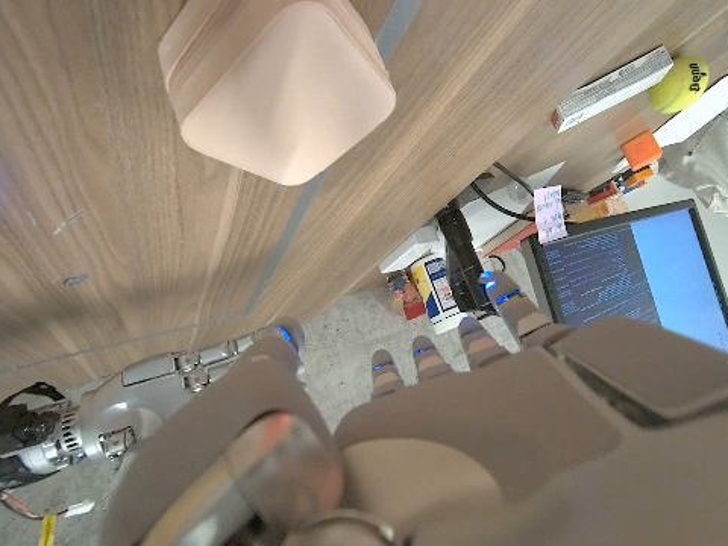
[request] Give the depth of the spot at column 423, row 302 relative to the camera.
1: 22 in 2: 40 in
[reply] 2
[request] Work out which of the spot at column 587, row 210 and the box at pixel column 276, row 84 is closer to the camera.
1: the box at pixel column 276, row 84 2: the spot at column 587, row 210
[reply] 1
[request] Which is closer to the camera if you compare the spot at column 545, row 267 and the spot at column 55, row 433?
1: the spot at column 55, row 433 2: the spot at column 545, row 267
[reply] 1
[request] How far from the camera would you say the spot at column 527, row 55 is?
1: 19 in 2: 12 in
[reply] 2
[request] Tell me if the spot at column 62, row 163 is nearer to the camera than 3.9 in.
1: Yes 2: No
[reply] 2
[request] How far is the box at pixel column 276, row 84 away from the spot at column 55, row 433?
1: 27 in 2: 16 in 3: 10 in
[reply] 2
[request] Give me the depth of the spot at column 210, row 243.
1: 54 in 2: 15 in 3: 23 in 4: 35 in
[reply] 2
